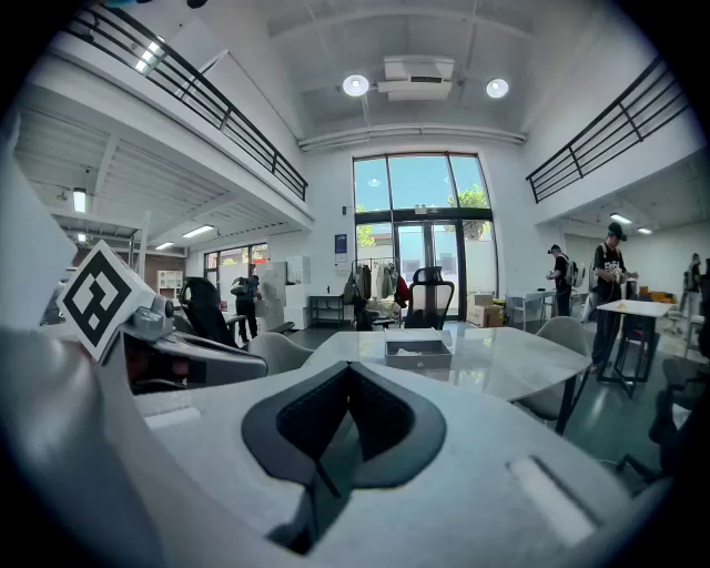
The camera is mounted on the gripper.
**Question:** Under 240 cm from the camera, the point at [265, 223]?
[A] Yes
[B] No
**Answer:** B

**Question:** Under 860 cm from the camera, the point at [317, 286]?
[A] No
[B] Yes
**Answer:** B

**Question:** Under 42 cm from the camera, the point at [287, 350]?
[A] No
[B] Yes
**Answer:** A

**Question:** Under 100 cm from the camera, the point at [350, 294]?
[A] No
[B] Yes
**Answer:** A

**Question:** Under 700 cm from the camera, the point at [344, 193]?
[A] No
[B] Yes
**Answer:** B

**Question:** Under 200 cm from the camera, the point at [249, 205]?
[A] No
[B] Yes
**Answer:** A

